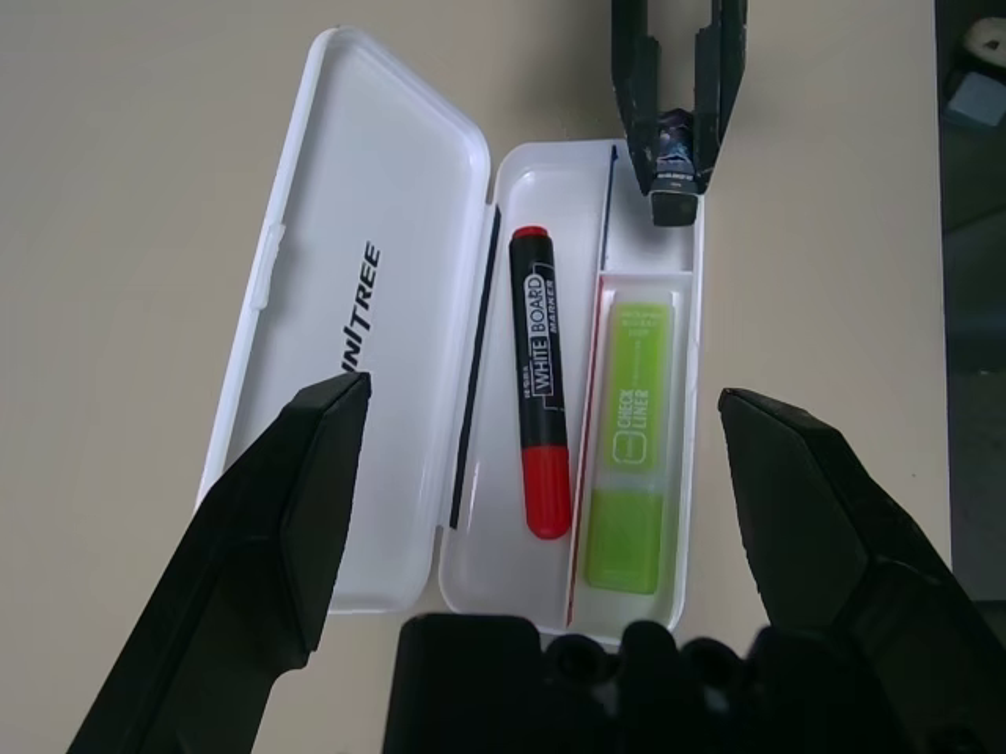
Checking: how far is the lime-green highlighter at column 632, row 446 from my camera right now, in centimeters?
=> 22.3 centimeters
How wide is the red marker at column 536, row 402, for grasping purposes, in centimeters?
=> 1.7 centimeters
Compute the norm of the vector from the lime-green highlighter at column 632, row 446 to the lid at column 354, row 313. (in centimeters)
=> 11.0 centimeters
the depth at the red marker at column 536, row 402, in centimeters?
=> 23.4 centimeters
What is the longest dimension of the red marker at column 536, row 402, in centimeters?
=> 12.5 centimeters
